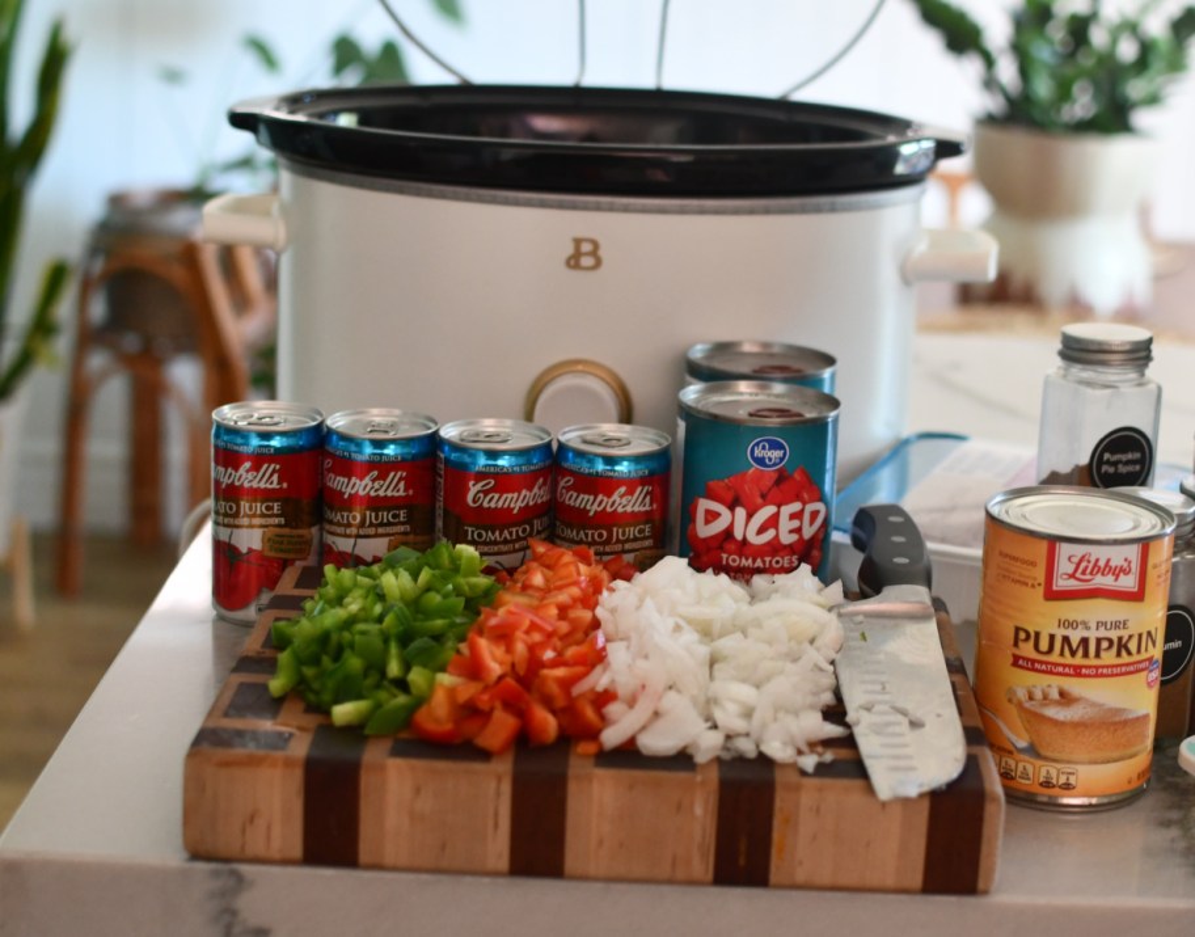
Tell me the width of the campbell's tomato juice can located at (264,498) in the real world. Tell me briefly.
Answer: Roughly 0.06 m.
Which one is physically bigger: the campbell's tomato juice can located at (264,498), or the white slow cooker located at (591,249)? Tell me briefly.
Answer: Larger one: the white slow cooker.
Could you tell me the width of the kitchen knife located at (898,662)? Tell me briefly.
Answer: Somewhere near 0.05 m.
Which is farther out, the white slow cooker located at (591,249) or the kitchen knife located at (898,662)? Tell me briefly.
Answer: That would be the white slow cooker.
